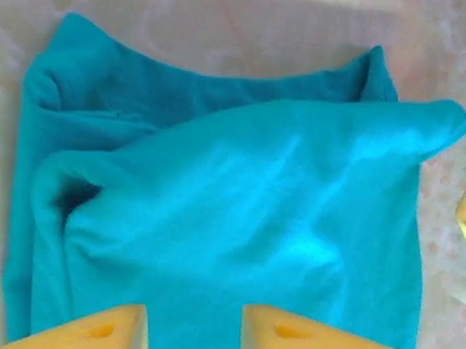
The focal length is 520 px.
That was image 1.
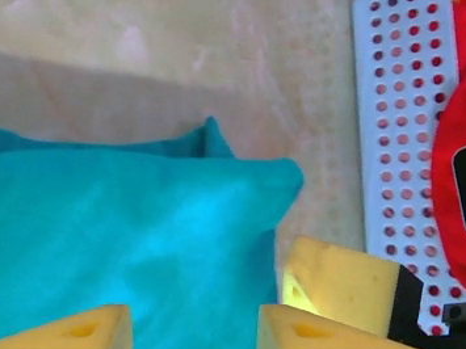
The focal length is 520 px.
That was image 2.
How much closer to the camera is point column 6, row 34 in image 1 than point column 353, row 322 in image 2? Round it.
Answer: 7 cm
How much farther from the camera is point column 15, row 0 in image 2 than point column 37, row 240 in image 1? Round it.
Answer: 4 cm
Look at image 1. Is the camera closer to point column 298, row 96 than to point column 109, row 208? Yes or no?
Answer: No
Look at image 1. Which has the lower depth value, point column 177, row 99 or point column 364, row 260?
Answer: Point column 177, row 99
